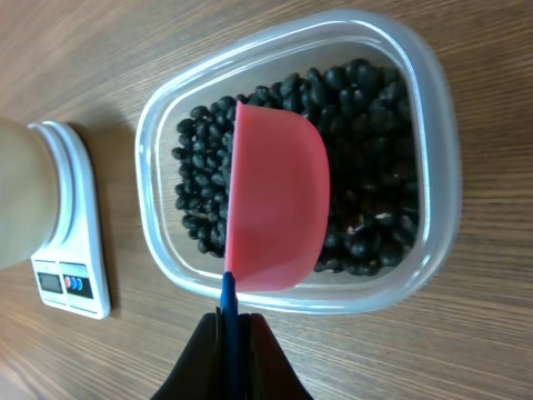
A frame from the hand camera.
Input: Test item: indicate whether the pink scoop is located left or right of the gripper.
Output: The pink scoop? right.
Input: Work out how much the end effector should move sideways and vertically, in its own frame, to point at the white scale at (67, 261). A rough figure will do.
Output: Shift 19 centimeters to the left and 16 centimeters down.
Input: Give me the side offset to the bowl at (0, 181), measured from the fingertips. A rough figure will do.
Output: Close to 20 centimeters to the left.
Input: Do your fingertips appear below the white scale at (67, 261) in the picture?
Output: Yes.
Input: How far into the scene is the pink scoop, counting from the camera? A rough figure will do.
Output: Estimated at 11 centimeters.
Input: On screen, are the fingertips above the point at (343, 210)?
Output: No.
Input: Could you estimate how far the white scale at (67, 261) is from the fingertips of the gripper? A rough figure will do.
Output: Around 36 centimeters to the white scale.
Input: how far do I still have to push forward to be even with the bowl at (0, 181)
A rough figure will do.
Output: Estimated 21 centimeters.
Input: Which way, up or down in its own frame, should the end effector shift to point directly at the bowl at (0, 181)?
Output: To aim directly at the bowl at (0, 181), the end effector must shift, in its own frame, down.
